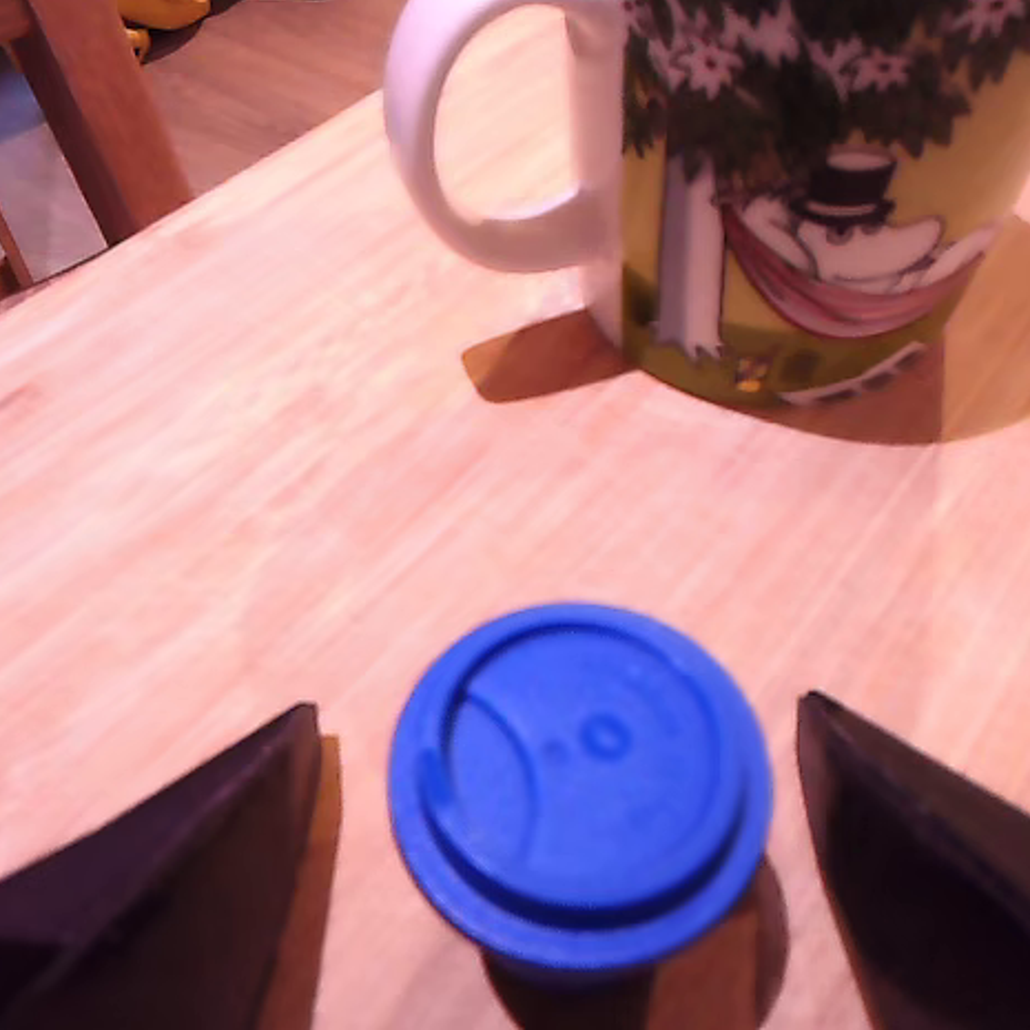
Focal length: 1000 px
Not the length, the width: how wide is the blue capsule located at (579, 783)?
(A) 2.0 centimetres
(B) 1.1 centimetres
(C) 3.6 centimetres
(C) 3.6 centimetres

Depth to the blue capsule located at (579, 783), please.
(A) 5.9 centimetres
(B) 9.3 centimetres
(B) 9.3 centimetres

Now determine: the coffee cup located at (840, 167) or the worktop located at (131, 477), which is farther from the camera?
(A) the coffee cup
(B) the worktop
(B) the worktop

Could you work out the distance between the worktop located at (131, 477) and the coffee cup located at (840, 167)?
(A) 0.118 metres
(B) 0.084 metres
(A) 0.118 metres

